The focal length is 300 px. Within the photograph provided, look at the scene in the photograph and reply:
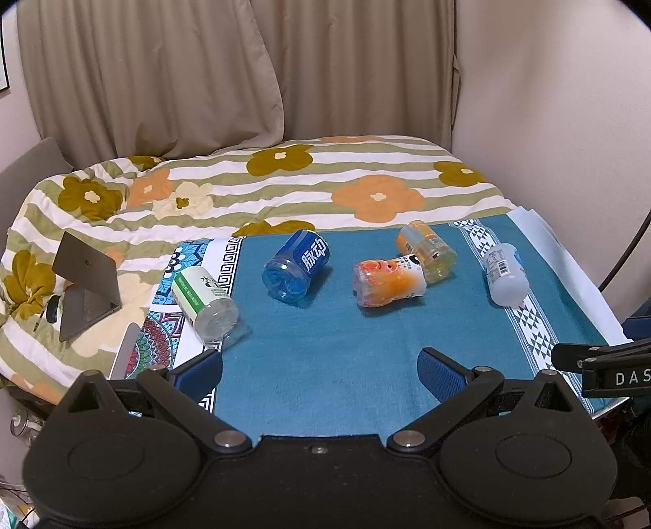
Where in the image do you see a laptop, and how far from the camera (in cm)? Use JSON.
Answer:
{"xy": [86, 281], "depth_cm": 59.7}

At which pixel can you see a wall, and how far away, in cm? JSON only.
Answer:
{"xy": [549, 122], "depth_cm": 69.6}

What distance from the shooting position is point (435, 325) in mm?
367

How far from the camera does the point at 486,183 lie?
919mm

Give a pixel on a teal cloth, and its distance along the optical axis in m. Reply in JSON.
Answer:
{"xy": [326, 338], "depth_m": 0.365}

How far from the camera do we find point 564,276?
0.365 m

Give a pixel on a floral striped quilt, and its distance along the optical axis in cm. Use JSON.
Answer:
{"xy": [285, 183], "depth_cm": 100.0}

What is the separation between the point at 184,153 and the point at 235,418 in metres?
1.492

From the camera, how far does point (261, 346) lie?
359 millimetres

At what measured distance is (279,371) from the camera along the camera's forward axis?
0.336 m

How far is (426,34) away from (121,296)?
64.97 inches

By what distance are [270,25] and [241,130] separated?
53.3 centimetres

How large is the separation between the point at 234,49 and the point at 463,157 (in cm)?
118.9

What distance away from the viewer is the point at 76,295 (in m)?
0.682

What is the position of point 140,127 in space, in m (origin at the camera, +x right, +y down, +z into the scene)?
(-0.911, -0.791, 1.199)

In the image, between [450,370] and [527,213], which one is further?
[527,213]

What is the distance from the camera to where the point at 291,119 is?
134.3cm

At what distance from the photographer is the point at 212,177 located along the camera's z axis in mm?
1080

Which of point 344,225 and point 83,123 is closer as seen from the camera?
point 344,225

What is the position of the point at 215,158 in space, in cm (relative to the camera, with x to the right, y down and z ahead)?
(-44.1, -52.9, 116.1)

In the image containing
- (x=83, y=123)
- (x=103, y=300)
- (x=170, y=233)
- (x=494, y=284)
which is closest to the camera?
(x=494, y=284)
